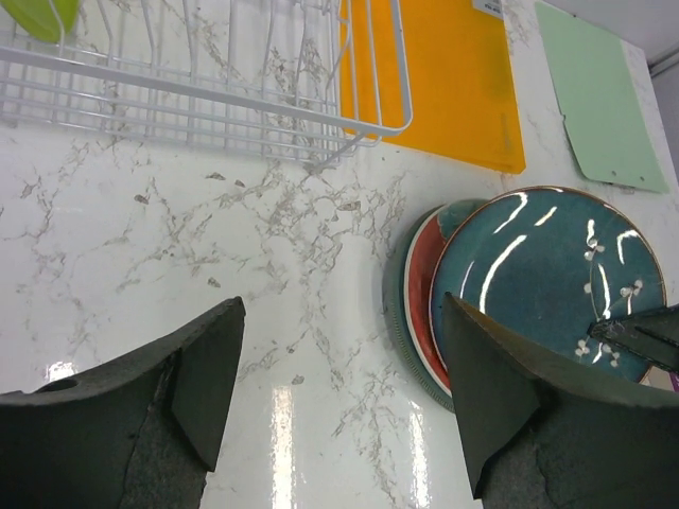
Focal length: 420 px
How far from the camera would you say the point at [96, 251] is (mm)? About 300 mm from the camera.
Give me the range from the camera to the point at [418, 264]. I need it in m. Close to 0.377 m.
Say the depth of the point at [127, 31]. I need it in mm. Close to 350 mm.
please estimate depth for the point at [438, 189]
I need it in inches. 18.0 in or so.
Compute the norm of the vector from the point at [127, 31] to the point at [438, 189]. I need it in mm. Around 329 mm, point to point.
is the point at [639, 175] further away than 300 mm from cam Yes.
